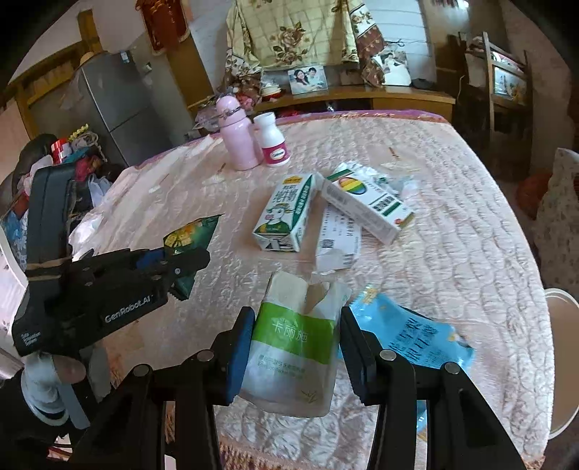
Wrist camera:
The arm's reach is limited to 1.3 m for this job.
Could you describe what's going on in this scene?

A table with a pale floral cover holds boxes, packets and a couple of bottles in what looks like a cluttered home. Black gripper fingers reach in from the bottom, and another black robotic arm extends from the left holding a small packet. Framed photos and patterned fabric can be seen in the background.

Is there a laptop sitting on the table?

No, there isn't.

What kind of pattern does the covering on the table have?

It has a scattered pattern of small flowers on a pale background.

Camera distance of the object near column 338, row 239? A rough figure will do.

23 cm

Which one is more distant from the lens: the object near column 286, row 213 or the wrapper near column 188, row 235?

the object near column 286, row 213

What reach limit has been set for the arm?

1.3 m

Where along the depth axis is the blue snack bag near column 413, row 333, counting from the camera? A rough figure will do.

15 cm

